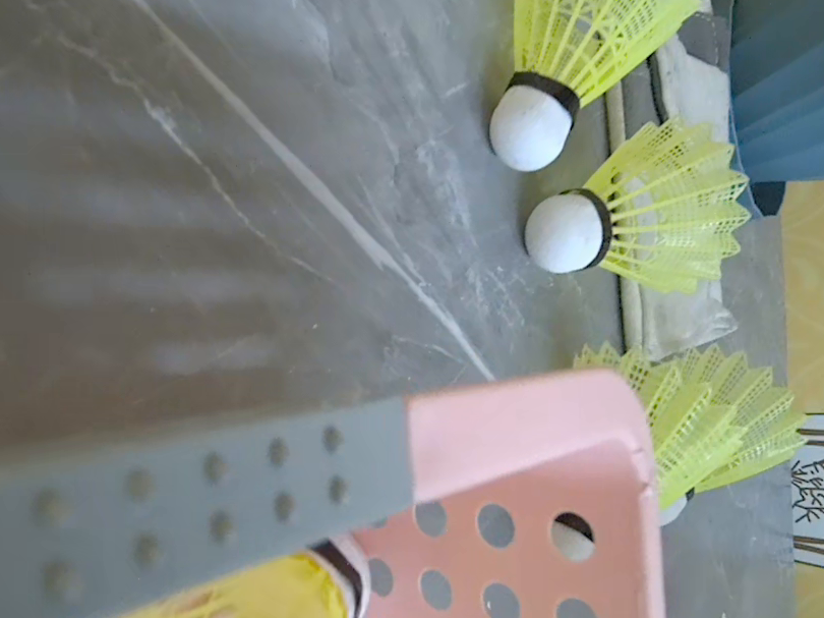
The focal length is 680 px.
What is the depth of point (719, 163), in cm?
25.1
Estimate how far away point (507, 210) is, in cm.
24.2
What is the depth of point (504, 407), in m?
0.084
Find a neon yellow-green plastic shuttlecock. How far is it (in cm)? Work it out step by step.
Position in the image: (654, 214)
Endpoints: (626, 277), (654, 126)
Apparent size = √((654 − 626)² + (277 − 126)²) = 154 px
Real size ≈ 5.6 cm
Distance from the camera = focal length × real size / apparent size = 680 × 5.6 / 154 = 24.7 cm
